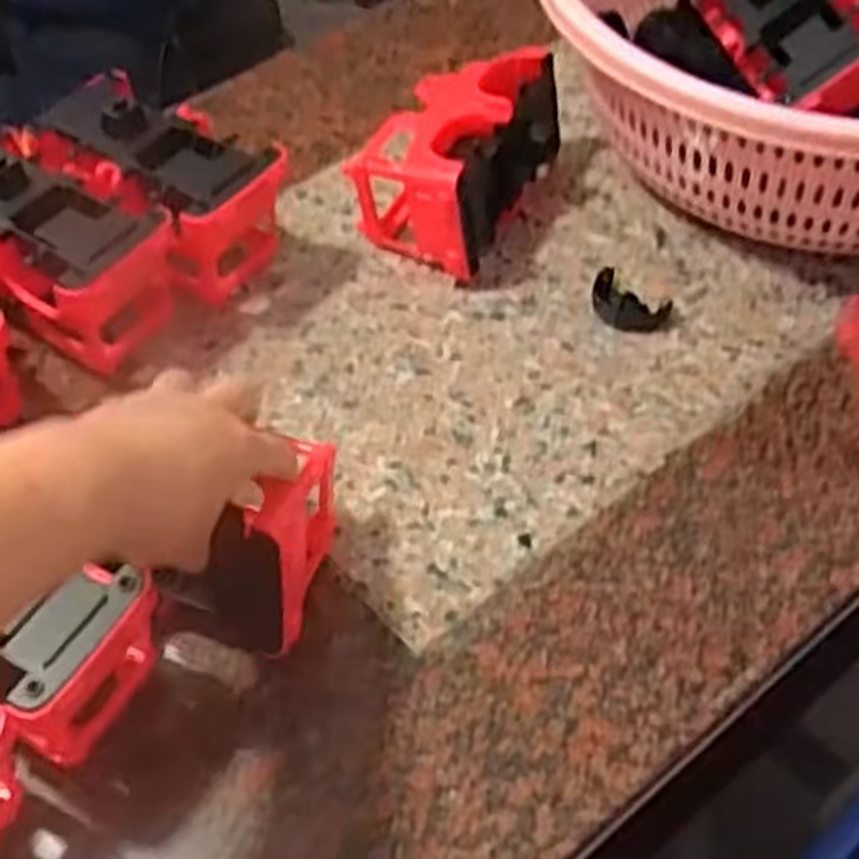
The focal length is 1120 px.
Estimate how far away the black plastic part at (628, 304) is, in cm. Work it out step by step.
Edges: (593, 280), (669, 322)
True size ~ 5.2 cm
Size in the image = sqrt((669 - 593)**2 + (322 - 280)**2) = 87 px
Depth = focal length * true size / size in the image = 1120 * 5.2 / 87 = 66.9 cm
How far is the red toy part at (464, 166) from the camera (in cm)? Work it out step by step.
Edges: (538, 47), (396, 254)
True size ~ 16.1 cm
Size in the image = sqrt((538 - 396)**2 + (254 - 47)**2) = 251 px
Depth = focal length * true size / size in the image = 1120 * 16.1 / 251 = 71.8 cm
